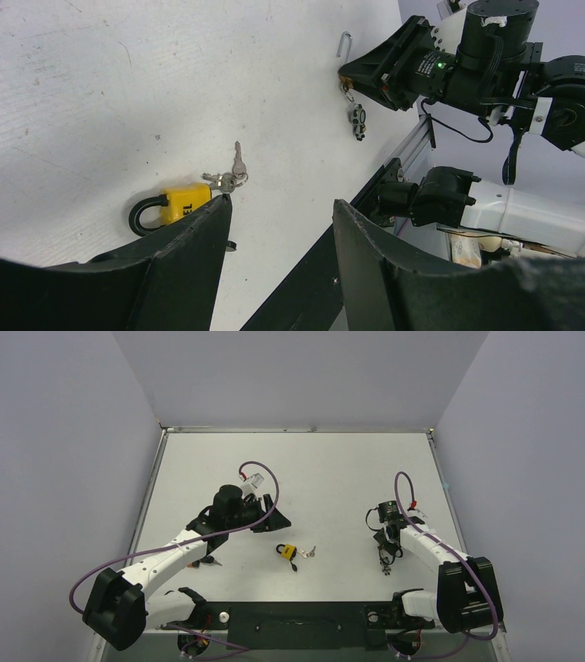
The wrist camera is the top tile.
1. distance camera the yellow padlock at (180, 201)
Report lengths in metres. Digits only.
0.245
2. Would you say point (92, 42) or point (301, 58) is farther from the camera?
point (301, 58)
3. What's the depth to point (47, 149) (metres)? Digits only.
0.202
